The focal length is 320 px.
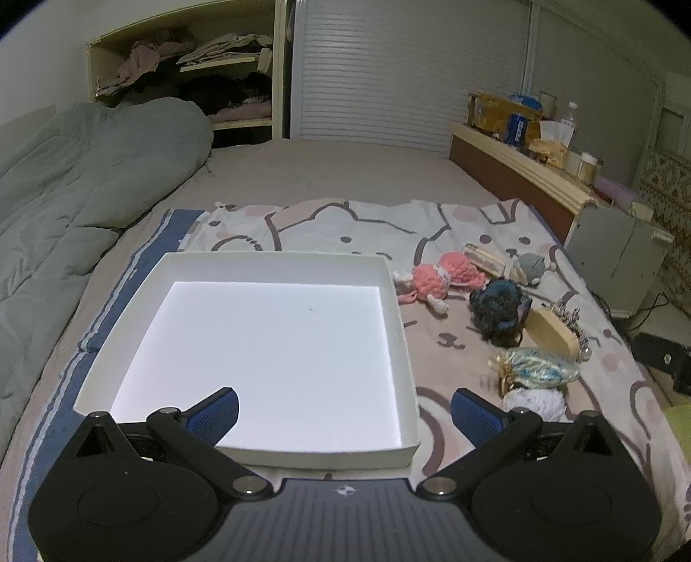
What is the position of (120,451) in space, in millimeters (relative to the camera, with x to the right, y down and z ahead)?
(-58, 35, 63)

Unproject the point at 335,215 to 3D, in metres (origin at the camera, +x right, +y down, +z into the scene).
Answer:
(-0.019, -0.194, 0.602)

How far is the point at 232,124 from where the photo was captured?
1012 mm

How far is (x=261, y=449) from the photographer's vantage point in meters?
0.23

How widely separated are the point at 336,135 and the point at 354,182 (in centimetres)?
46.1

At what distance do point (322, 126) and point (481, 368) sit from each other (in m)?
1.08

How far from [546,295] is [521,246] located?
0.13 m

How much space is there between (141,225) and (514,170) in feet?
2.92

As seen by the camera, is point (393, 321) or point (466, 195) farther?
point (466, 195)

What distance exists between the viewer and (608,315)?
24.37 inches

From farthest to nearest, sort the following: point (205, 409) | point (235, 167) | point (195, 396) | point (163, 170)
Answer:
1. point (235, 167)
2. point (163, 170)
3. point (195, 396)
4. point (205, 409)

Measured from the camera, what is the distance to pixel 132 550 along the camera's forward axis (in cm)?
3.5

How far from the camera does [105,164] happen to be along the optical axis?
0.60 meters

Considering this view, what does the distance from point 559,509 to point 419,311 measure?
380 mm

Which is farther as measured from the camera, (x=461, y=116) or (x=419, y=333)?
(x=461, y=116)

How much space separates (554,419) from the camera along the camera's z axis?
10.48 inches

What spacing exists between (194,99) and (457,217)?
118.5cm

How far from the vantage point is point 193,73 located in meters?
1.00

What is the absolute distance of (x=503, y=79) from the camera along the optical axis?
899 millimetres

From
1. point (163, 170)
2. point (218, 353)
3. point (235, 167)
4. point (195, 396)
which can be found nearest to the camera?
point (195, 396)

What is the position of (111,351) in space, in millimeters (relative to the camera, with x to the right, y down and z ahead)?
(-255, 38, 283)

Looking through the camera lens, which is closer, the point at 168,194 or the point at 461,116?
the point at 168,194

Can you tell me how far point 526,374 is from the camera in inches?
11.41
